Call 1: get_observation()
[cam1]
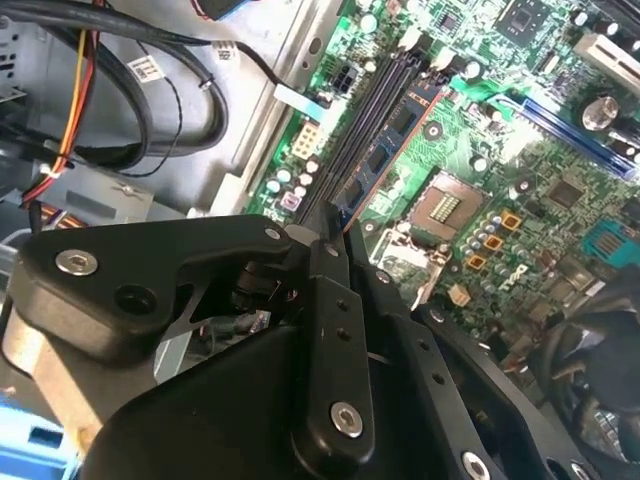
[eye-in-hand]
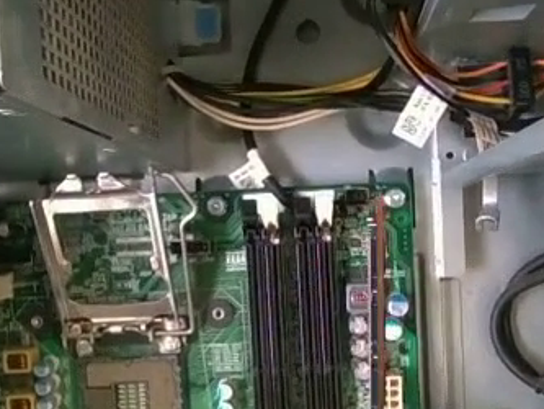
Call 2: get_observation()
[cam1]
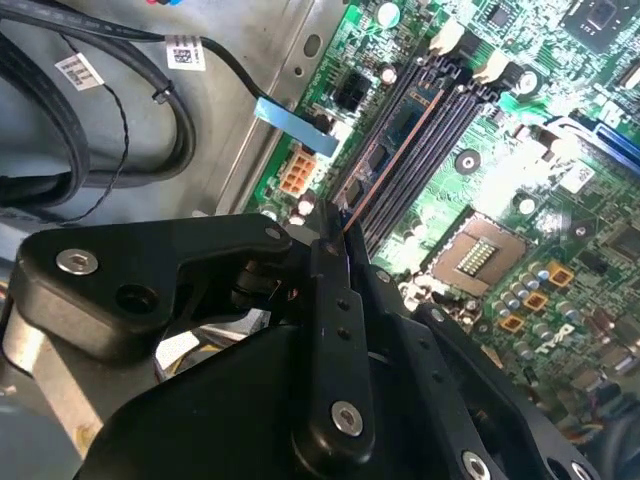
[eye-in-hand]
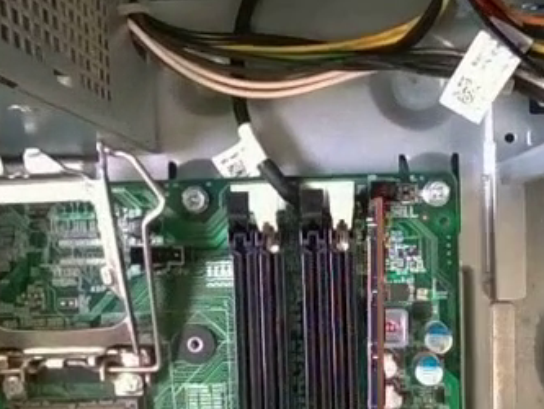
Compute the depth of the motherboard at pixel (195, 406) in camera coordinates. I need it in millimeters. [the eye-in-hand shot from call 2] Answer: Around 195 mm.
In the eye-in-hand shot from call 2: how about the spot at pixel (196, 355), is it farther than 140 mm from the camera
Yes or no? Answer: Yes
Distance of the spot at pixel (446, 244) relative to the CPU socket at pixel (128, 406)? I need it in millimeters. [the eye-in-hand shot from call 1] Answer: About 147 mm, straight-line.
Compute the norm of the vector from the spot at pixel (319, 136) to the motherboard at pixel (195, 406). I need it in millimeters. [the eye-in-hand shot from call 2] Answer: Roughly 92 mm.
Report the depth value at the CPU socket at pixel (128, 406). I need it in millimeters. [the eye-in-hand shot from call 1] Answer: Roughly 265 mm from the viewpoint.
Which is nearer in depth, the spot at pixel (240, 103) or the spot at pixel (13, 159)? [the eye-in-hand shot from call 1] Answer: The closer one is the spot at pixel (13, 159).
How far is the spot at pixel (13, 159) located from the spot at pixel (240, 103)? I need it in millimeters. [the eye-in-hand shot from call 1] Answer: approx 89 mm
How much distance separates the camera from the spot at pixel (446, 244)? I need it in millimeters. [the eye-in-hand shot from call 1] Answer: Maybe 260 mm.
